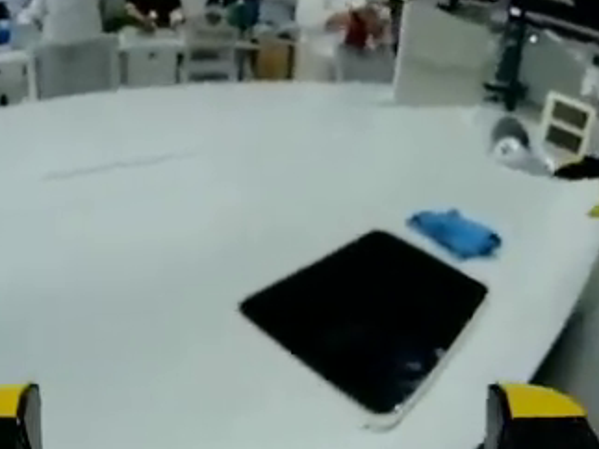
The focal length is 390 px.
- What's the distance to the point at column 108, row 444 from the camera position in mm? Return JSON.
- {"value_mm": 203}
- Please determine whether the point at column 128, row 169 is closer to the camera than the point at column 464, row 84. Return JSON.
- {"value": true}
- Estimate the distance between the camera and the point at column 486, row 208. I need it in mm. Return JSON.
- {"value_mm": 621}
- Check whether the distance from the camera to the point at column 80, row 281 exceeds 240 millimeters. Return JSON.
- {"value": true}
- Please determine how far apart the point at column 108, row 444 and the point at column 447, row 420 are. I need it in mm. Return JSON.
- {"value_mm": 241}
- What's the depth to the point at column 436, row 444 in mm? Return JSON.
- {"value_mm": 239}
- For this image, determine the depth of the point at column 447, row 420. I need it in mm. Return JSON.
- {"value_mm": 258}
